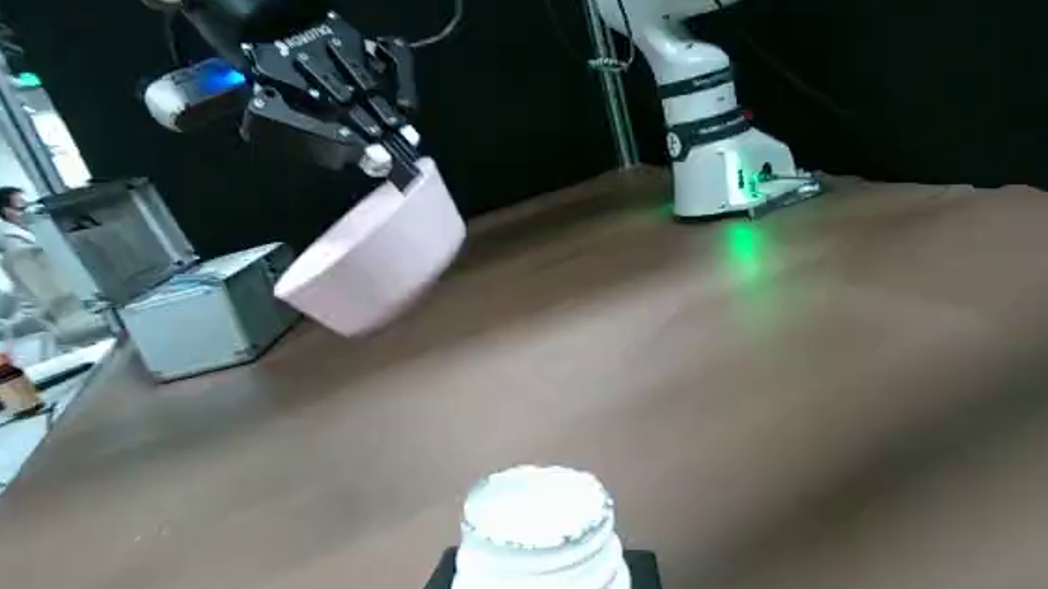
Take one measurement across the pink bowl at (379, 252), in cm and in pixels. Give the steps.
True size ≈ 9.7 cm
Edges: (312, 316), (450, 196)
Size in the image = √((450 - 312)² + (316 - 196)²) = 183 px
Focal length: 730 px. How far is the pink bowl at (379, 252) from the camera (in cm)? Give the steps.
Distance = focal length × true size / size in the image = 730 × 9.7 / 183 = 38.7 cm
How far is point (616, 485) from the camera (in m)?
0.50
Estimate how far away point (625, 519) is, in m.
0.46
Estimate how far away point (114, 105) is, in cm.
130.6
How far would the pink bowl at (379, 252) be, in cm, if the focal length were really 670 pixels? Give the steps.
Distance = focal length × true size / size in the image = 670 × 9.7 / 183 = 35.5 cm
